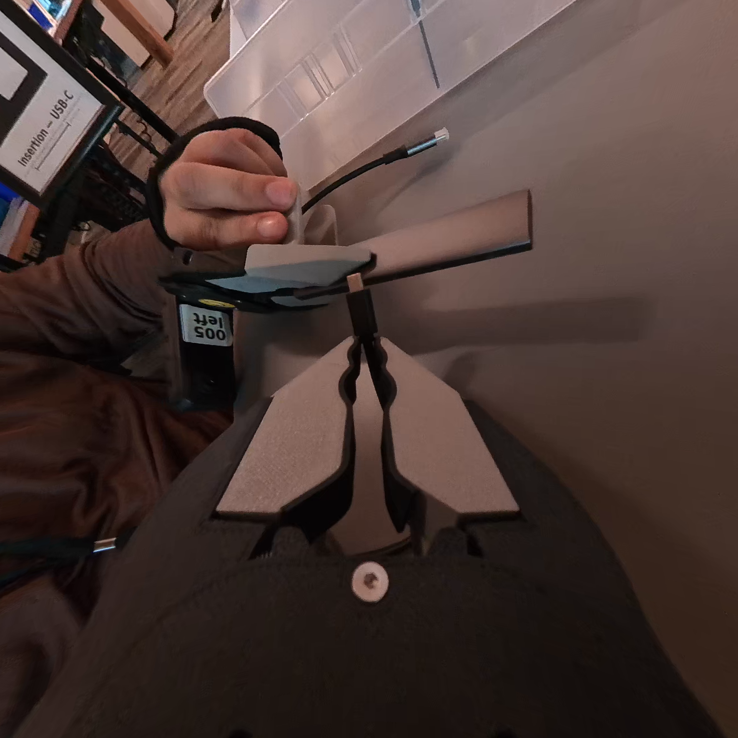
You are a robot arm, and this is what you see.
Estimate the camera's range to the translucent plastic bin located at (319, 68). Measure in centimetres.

Around 20.7 cm.

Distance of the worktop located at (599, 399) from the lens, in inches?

5.4 in, roughly.

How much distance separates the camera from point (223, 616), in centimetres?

Estimated at 4.6 cm.

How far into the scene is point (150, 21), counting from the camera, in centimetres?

It's about 373.9 cm away.

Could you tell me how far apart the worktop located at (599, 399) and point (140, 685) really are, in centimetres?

It's about 16.5 cm.

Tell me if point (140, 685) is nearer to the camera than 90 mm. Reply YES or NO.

YES.

